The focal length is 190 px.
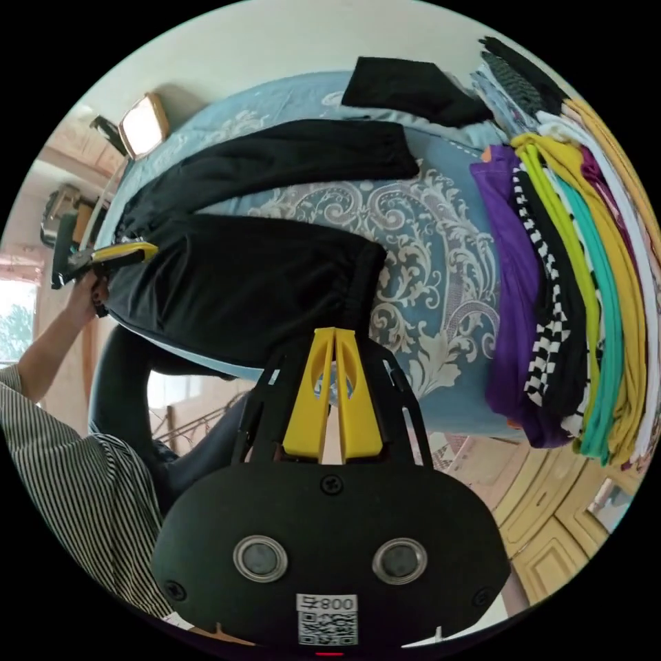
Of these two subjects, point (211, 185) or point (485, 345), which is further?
point (211, 185)

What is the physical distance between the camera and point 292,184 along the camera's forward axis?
0.233 m

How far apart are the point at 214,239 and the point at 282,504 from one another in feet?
1.037

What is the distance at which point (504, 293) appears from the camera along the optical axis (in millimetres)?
161

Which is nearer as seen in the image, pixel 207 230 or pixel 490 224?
pixel 490 224

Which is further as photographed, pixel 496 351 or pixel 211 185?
pixel 211 185

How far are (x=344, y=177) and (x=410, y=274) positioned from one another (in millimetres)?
167

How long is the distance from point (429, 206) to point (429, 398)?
23.9cm

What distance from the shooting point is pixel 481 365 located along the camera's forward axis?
0.184 m

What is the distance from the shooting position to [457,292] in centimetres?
19.4

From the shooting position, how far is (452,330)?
7.59 inches

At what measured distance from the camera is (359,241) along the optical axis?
0.208 meters

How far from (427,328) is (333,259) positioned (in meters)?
0.129

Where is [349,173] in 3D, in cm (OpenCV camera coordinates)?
(2.3, -22.8, 21.2)

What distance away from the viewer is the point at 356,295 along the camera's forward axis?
0.195 meters

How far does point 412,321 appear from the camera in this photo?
201 millimetres

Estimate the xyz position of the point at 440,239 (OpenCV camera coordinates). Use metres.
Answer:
(0.131, -0.120, 0.198)

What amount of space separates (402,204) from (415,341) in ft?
0.576

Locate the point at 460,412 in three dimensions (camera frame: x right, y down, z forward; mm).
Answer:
(152, 90, 192)

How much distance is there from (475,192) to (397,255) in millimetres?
176

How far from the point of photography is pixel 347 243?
0.209m
